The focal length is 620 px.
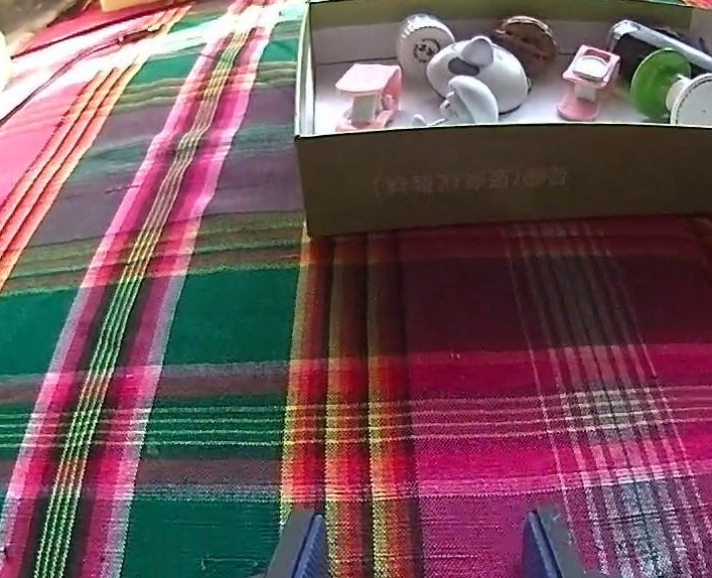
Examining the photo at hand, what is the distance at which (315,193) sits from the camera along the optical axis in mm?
181

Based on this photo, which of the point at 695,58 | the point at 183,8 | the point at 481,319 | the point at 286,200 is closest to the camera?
the point at 481,319

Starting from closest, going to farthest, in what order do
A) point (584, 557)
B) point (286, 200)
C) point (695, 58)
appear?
1. point (584, 557)
2. point (286, 200)
3. point (695, 58)

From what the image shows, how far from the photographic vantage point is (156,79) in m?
0.315

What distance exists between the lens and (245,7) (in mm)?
402

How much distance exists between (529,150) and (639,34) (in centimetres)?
14.0

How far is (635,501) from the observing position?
121 mm

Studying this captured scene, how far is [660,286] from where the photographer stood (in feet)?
0.557

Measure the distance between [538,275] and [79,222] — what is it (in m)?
0.168

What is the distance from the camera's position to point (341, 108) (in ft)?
0.846

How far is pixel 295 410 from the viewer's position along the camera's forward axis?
0.150 metres

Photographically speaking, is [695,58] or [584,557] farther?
[695,58]

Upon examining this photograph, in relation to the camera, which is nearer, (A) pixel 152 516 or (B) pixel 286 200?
(A) pixel 152 516

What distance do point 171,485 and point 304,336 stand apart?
5.4 centimetres

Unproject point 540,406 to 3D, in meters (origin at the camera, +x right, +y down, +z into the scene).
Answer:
(0.044, 0.028, 0.143)

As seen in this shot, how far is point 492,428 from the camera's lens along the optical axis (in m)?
0.140

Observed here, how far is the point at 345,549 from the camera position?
122mm

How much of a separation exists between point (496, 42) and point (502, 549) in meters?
0.229

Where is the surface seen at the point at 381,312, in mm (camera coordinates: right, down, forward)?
(7, 7, 171)

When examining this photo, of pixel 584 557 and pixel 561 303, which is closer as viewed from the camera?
pixel 584 557

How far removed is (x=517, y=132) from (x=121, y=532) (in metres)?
0.147

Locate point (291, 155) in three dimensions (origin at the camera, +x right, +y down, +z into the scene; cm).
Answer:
(-2.5, -5.2, 23.5)

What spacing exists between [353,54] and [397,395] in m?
0.202
